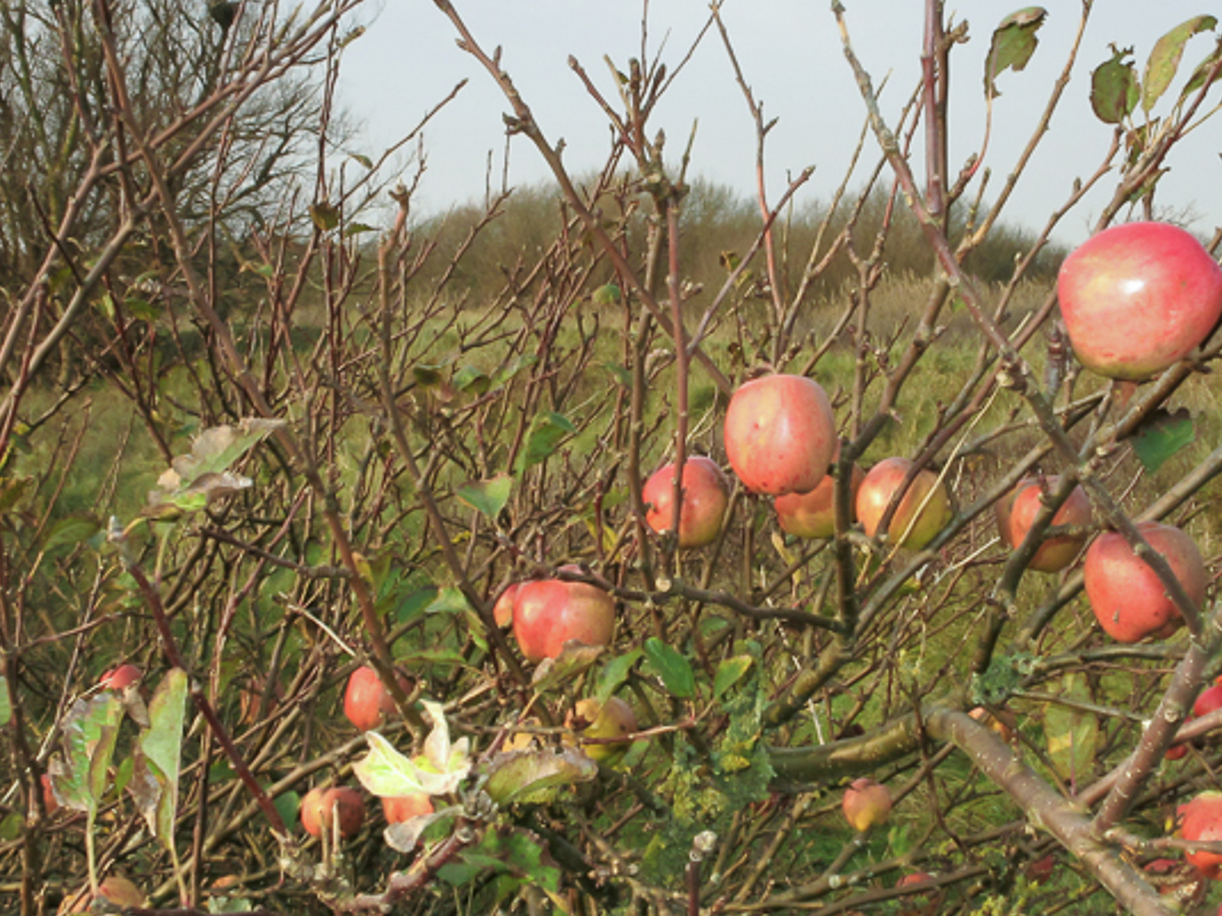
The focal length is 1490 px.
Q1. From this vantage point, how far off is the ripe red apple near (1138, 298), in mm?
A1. Looks like 621 mm.

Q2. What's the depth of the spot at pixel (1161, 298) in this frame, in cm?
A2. Looks like 61.7 cm.

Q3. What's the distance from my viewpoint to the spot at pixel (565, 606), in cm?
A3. The camera is 76.4 cm from the spot at pixel (565, 606).

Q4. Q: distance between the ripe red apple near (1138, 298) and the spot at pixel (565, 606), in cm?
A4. Straight line: 32.5 cm.

